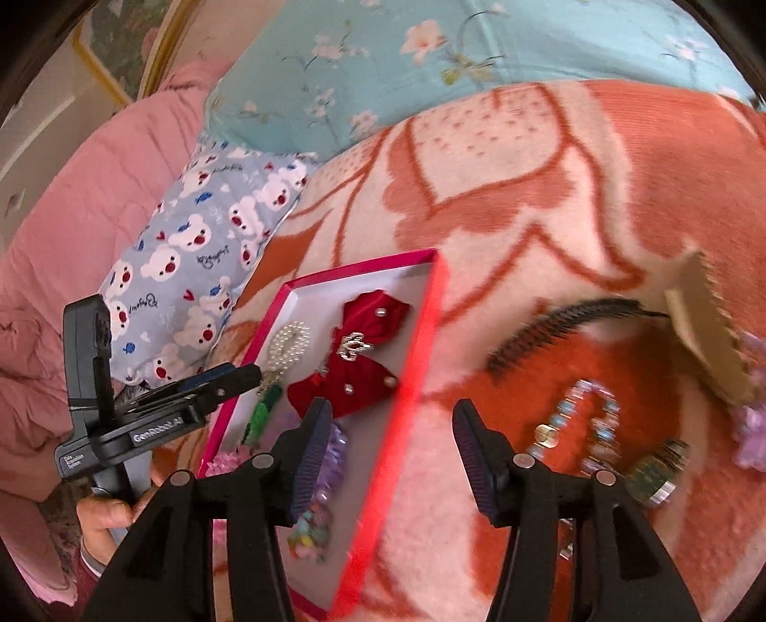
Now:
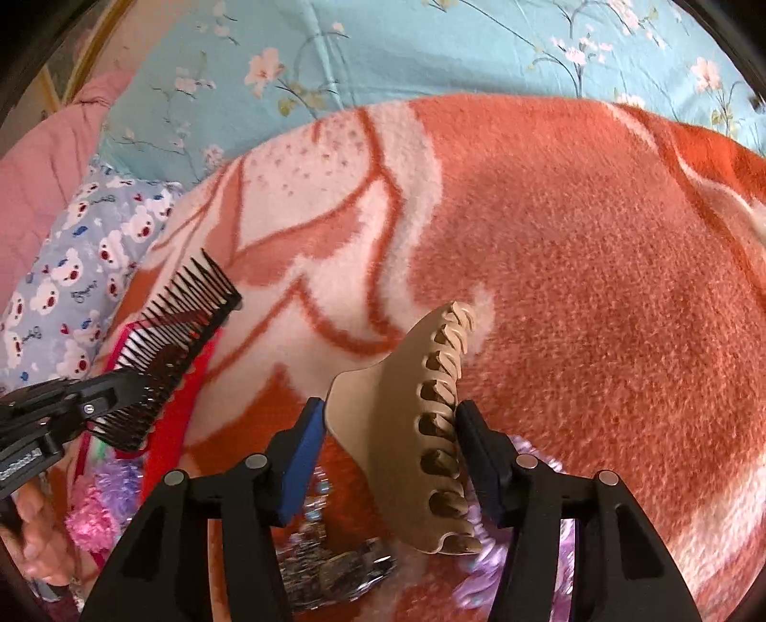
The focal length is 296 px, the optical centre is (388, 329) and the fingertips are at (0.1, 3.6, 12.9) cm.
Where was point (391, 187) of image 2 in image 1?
[585, 154]
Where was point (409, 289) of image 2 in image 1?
[634, 236]
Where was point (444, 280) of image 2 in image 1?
[659, 230]
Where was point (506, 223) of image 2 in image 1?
[688, 190]
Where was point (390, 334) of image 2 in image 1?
[633, 272]
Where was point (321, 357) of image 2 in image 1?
[580, 290]
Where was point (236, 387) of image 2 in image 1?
[492, 321]
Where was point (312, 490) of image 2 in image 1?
[602, 410]
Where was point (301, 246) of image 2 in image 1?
[521, 198]
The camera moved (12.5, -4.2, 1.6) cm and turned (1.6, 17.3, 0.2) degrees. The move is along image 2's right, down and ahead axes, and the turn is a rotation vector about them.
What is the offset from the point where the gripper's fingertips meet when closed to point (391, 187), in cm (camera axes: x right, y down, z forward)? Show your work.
In image 1: (585, 154)
Lens distortion: too large to triangulate
Depth ~ 24.7 cm
Right of the camera ~ 0.3 cm
Down from the camera ~ -12.9 cm
Offset = (right, down, depth) - fingertips = (0.3, -12.9, 24.7) - (0.1, 3.6, 12.9) = (0.2, -16.5, 11.8) cm
If I closed now, would that point be between the fingertips? no
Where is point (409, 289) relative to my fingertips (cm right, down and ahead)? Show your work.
In image 1: (634, 236)
Lens distortion: too large to triangulate
Depth ~ 20.2 cm
Right of the camera = (x - centre x) * depth / focal length = (409 - 388) * 20.2 / 296 = 1.4 cm
Down from the camera = (y - centre y) * depth / focal length = (289 - 329) * 20.2 / 296 = -2.7 cm
Offset = (right, down, depth) - fingertips = (1.4, -2.7, 20.2) - (0.1, 3.6, 12.9) = (1.3, -6.3, 7.3) cm
If I closed now, would that point be between the fingertips? no
